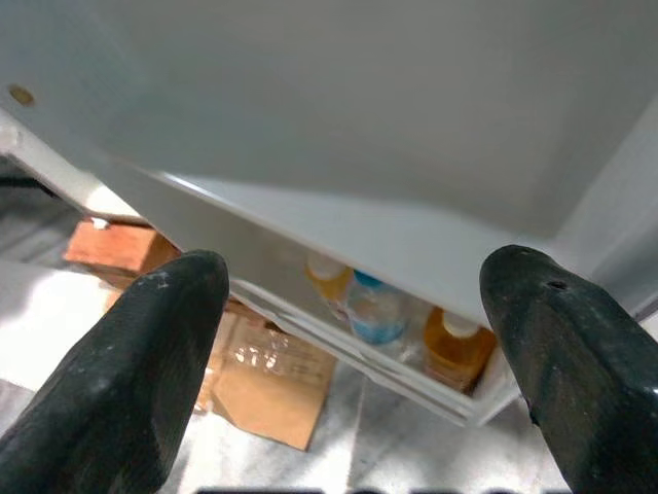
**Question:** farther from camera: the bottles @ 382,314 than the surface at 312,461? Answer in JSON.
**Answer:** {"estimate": false}

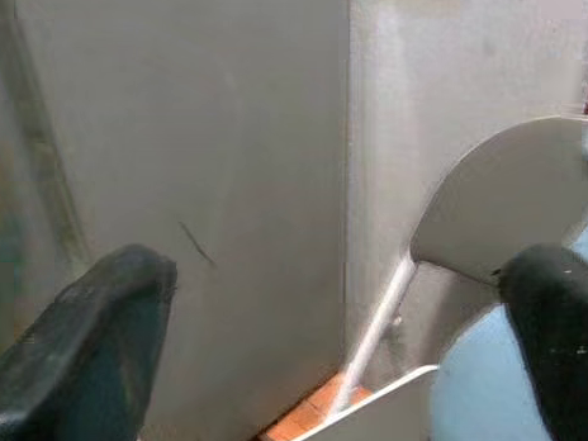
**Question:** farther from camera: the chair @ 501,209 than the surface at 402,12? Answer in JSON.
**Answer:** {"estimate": false}

